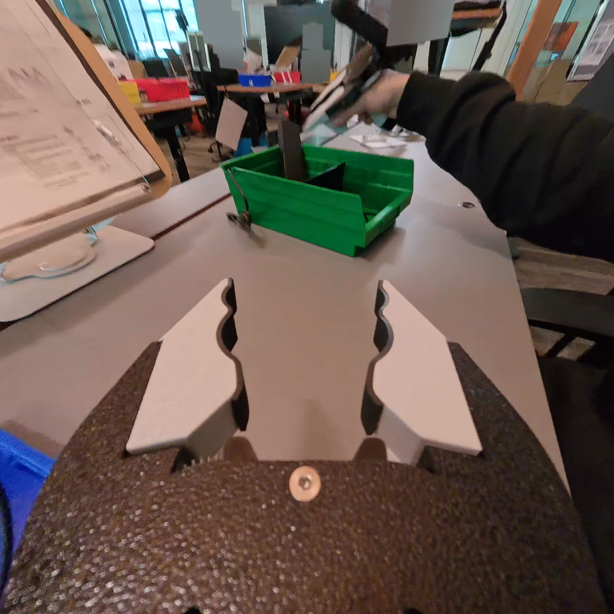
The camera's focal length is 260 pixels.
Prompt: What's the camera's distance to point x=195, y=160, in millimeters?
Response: Maybe 3503 millimeters.

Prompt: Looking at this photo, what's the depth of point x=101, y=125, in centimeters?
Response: 34.4 centimeters from the camera.

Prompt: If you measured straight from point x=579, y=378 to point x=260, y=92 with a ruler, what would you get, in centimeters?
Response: Straight line: 341.2 centimeters.

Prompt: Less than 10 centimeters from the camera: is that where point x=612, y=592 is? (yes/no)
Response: no

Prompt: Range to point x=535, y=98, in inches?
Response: Roughly 145.5 inches.

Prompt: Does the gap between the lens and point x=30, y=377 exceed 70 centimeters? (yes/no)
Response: no

